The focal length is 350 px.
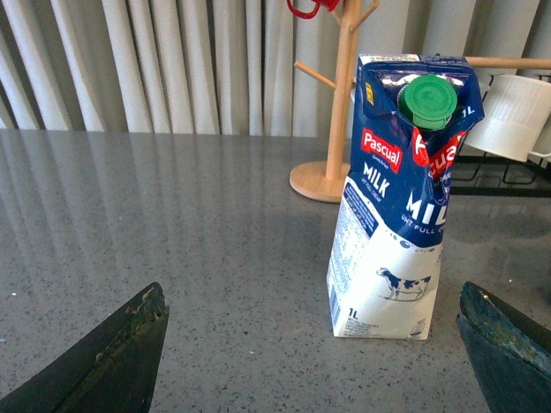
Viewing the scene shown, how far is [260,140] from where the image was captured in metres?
0.72

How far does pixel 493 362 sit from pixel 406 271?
135mm

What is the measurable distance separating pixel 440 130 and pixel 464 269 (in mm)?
219

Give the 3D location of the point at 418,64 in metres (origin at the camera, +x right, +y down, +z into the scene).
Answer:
(0.086, -0.085, 0.213)

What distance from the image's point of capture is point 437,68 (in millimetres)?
211

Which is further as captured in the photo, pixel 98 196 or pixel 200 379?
pixel 98 196

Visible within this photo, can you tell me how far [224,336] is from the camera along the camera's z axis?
0.896 ft

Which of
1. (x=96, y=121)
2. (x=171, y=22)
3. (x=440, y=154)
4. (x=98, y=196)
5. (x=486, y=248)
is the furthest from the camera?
(x=96, y=121)

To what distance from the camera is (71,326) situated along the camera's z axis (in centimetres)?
27.6

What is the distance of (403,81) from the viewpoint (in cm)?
20.9

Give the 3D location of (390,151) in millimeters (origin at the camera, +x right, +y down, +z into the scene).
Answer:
(71, -34, 216)

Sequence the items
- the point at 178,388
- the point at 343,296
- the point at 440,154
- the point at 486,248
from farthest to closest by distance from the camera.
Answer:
the point at 486,248 → the point at 343,296 → the point at 178,388 → the point at 440,154

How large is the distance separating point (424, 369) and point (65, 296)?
0.983 feet

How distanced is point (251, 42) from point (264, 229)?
1.288 ft

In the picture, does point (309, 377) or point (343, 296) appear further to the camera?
point (343, 296)

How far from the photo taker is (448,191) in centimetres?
18.8

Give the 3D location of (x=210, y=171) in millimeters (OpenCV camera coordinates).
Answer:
(-104, -56, 569)

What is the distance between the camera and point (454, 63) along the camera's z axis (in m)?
0.22

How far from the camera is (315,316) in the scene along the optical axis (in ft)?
0.97

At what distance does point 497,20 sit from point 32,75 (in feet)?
2.82

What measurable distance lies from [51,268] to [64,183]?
21.6 centimetres

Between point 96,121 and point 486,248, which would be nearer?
point 486,248

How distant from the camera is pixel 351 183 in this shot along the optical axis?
10.93 inches
